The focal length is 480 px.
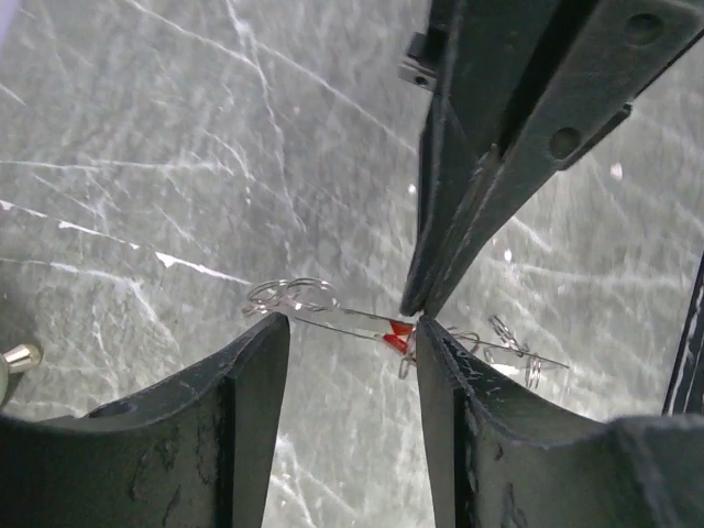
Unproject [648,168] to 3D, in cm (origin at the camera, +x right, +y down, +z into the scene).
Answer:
(22.9, -7.3, 35.5)

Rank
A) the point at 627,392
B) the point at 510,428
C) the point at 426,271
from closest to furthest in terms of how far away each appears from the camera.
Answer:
the point at 510,428 < the point at 426,271 < the point at 627,392

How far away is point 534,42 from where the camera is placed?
11.0cm

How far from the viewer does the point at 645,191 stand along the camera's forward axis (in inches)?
13.90

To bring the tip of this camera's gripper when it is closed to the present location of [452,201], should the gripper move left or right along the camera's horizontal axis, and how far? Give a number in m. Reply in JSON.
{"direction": "right", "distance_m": 0.031}

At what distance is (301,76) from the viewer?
1.434ft

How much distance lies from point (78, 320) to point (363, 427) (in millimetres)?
283

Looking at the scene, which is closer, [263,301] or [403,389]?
[403,389]

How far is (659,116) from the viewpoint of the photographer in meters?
0.360

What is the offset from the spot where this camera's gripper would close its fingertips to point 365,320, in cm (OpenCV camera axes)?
(1.2, 2.8, 23.7)

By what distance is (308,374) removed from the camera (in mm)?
389

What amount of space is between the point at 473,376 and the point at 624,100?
7.8 cm

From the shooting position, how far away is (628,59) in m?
0.105

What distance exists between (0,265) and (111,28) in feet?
0.869

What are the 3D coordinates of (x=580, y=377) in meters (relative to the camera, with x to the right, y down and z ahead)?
(0.169, 0.084, 0.343)

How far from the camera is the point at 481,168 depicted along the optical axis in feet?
0.453

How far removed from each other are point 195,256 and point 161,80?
0.603 feet

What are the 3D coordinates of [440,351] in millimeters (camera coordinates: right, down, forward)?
(21, 20, 109)

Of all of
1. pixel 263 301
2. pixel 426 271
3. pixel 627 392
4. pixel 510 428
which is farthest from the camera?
pixel 263 301

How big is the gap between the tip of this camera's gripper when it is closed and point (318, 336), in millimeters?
248

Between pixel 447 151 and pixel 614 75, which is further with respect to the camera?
pixel 447 151

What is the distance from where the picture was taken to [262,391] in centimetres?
11.4

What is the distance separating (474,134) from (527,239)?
0.843 feet

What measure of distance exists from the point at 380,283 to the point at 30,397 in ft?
1.120

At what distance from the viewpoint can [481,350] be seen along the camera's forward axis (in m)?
0.362

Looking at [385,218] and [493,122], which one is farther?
[385,218]

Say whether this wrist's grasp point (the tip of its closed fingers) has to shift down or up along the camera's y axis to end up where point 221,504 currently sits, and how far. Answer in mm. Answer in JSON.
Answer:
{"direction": "down", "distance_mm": 26}
